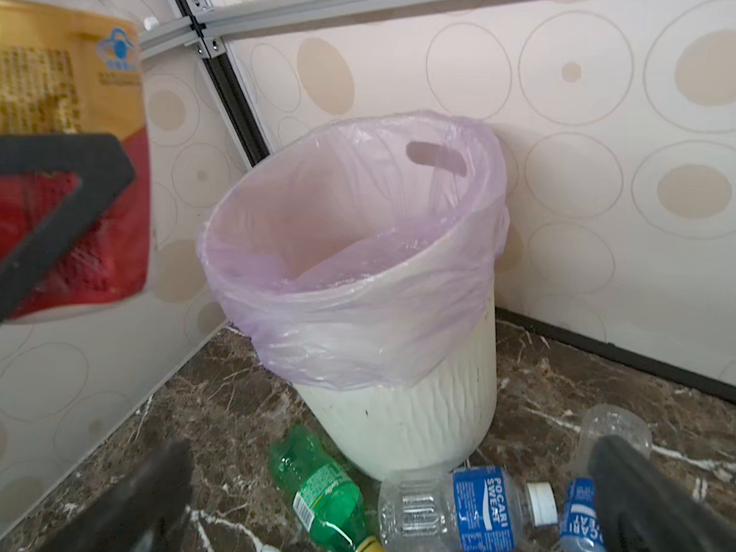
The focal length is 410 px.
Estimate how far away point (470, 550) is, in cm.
36.4
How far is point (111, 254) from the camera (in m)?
0.142
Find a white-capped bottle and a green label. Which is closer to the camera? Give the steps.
White-capped bottle: pixel (463, 511), depth ~ 36.6 cm
Green label: pixel (327, 478), depth ~ 41.9 cm
Depths: 36.6 < 41.9
Closer to the camera: white-capped bottle
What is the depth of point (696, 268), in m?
0.433
